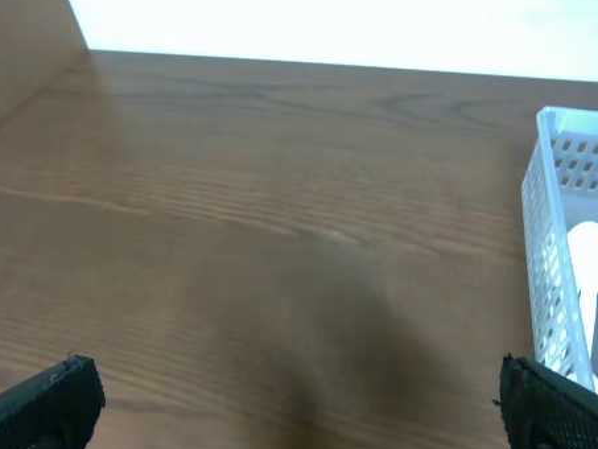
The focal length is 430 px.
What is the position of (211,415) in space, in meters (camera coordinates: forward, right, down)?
(0.309, -0.064, 0.139)

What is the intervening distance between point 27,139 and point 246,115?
291 mm

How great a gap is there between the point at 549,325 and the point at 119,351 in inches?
12.81

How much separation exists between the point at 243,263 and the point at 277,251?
0.114 ft

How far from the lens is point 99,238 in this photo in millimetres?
433

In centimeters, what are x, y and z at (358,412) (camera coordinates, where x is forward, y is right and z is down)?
(30.7, 4.3, 13.6)

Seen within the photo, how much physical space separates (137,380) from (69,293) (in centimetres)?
11.8

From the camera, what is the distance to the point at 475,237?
16.29 inches

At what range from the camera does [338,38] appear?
620 millimetres

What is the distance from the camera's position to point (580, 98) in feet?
1.865

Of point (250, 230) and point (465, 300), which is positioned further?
point (250, 230)

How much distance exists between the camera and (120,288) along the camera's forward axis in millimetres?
389

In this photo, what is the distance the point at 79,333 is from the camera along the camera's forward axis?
360 millimetres

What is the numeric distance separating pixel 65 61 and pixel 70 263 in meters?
0.440

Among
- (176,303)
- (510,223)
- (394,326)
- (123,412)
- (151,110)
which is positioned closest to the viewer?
(123,412)

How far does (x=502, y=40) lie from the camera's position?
57.0 centimetres

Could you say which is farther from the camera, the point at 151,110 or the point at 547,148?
the point at 151,110

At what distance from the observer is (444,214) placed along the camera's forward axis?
43.6cm

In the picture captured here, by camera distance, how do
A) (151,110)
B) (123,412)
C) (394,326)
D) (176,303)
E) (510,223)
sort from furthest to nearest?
1. (151,110)
2. (510,223)
3. (176,303)
4. (394,326)
5. (123,412)

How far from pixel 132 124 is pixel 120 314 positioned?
30.0cm

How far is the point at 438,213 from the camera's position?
1.436 ft

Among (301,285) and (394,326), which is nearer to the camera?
(394,326)

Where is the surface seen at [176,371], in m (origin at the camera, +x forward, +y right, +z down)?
(0.333, -0.096, 0.115)
